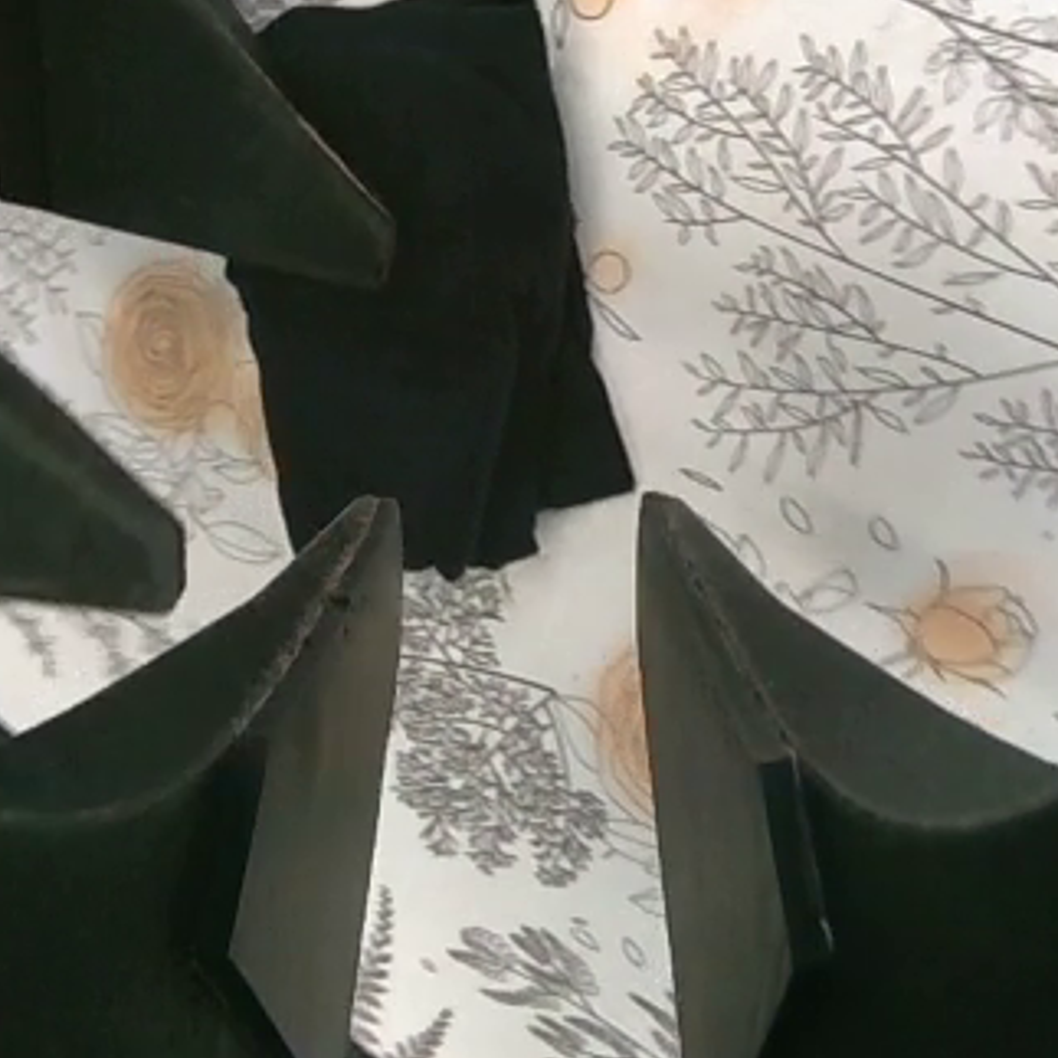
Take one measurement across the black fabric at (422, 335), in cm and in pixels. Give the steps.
Actual size ≈ 10.3 cm
Opposite edges: (357, 10), (469, 566)
Size in the image = √((469 − 357)² + (566 − 10)²) = 567 px
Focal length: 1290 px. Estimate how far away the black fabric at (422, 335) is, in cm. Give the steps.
Depth = focal length × actual size / size in the image = 1290 × 10.3 / 567 = 23.4 cm
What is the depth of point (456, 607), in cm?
26.4
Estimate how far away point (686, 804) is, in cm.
10.2
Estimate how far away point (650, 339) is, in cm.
24.2
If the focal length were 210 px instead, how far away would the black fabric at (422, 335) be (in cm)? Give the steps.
Depth = focal length × actual size / size in the image = 210 × 10.3 / 567 = 3.8 cm
